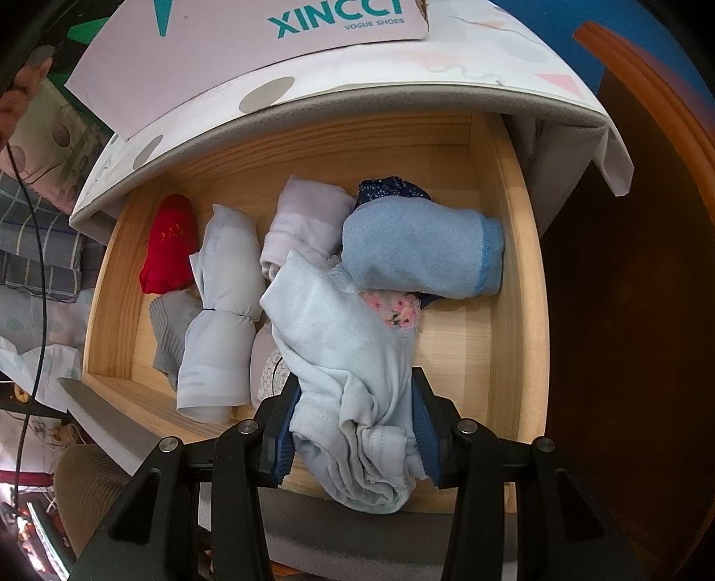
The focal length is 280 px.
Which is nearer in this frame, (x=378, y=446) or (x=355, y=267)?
(x=378, y=446)

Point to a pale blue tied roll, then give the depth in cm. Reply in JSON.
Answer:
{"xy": [223, 313], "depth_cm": 19.4}

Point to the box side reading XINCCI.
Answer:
(277, 40)

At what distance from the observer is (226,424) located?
190mm

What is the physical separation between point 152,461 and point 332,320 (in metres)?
0.08

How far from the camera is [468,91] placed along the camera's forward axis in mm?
85

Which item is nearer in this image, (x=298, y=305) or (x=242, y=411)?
(x=298, y=305)

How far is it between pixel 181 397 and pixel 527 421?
8.62 inches

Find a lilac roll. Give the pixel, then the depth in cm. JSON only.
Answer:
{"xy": [304, 223], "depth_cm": 19.5}

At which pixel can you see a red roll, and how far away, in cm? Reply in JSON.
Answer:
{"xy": [172, 241], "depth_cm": 23.5}

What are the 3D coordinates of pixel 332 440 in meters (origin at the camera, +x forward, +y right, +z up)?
(0.081, -0.006, -0.045)

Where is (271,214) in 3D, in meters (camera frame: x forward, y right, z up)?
(0.267, -0.084, 0.090)

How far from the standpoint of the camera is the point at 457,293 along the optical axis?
16.0 cm

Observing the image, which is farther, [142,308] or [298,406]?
[142,308]

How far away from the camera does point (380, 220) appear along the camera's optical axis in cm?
15.0

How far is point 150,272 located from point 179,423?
0.15 m

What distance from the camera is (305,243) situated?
0.622 ft

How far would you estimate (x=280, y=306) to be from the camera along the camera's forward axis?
10.3cm

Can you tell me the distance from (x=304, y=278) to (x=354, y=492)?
0.09 m

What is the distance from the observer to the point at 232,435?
2.72 inches

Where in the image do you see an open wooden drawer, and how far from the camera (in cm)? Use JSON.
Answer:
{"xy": [513, 277], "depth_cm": 12.5}

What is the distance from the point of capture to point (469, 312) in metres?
0.19
